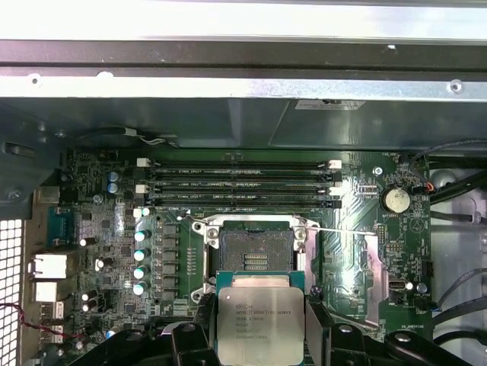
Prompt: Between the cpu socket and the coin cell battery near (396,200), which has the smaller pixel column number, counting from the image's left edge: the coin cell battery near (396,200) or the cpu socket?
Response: the cpu socket

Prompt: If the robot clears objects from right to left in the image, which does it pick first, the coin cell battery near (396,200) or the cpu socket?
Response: the coin cell battery

